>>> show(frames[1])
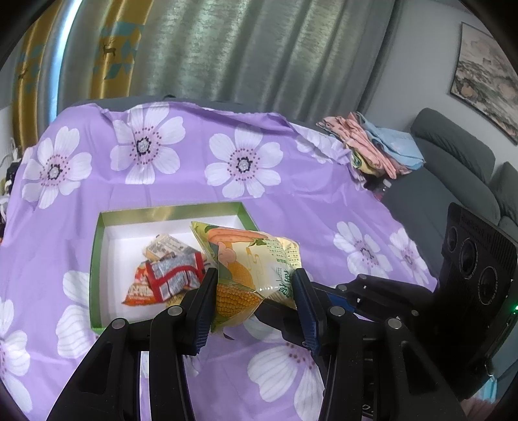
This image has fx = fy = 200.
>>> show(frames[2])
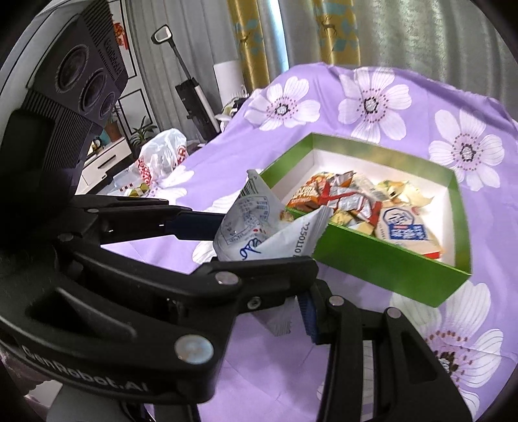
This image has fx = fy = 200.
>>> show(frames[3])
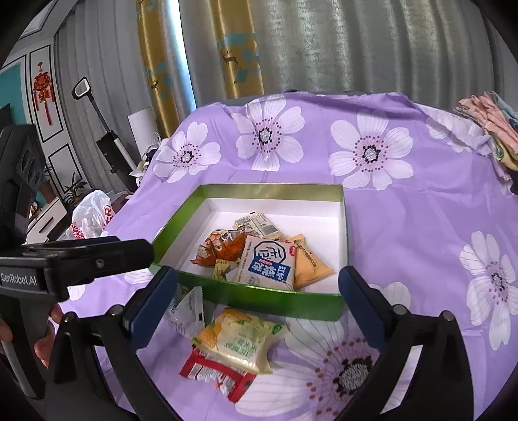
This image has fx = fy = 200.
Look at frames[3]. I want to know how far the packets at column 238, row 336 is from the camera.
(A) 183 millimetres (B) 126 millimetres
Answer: (A)
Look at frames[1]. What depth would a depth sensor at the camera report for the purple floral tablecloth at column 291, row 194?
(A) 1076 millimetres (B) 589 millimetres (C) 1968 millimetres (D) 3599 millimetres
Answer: (B)
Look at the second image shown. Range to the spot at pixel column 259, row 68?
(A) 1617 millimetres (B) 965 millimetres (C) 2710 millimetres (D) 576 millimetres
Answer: (B)
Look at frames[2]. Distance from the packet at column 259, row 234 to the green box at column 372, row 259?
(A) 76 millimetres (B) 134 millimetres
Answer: (B)
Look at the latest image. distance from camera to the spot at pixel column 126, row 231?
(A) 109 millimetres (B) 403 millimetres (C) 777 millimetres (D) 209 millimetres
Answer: (B)
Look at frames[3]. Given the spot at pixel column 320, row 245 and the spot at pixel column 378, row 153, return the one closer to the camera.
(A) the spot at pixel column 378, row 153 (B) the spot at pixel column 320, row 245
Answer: (B)
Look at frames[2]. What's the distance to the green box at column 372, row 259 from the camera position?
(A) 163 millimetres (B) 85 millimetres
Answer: (A)
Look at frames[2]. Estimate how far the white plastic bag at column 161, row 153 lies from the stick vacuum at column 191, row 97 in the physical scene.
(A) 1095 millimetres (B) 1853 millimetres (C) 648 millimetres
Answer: (C)
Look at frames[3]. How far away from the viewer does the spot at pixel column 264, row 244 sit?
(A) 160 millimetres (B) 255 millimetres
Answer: (B)
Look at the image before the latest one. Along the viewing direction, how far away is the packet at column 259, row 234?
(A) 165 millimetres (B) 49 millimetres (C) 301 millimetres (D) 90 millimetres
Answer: (D)
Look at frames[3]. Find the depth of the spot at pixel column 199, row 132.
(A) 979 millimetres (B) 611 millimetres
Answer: (B)
